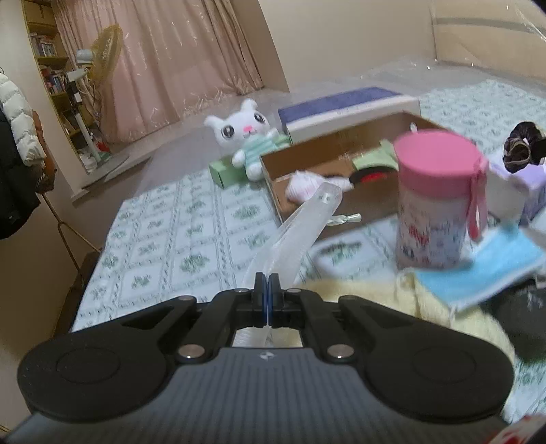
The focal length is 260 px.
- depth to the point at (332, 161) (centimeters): 50
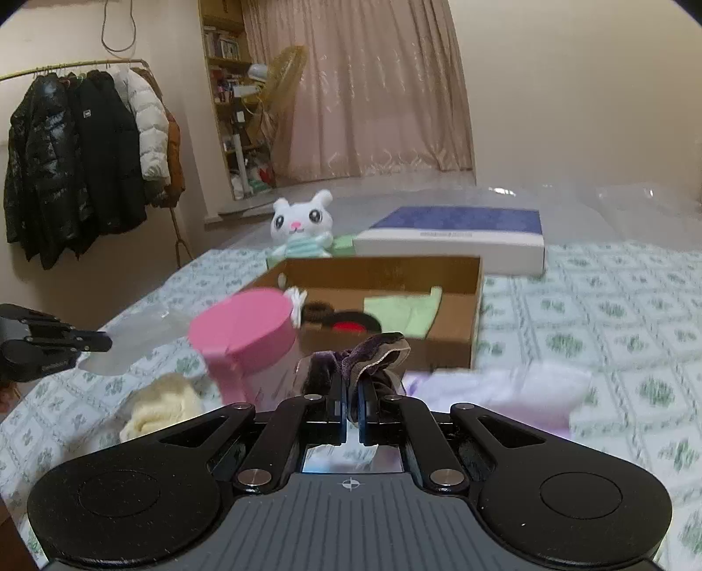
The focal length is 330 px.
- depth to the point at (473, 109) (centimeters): 110
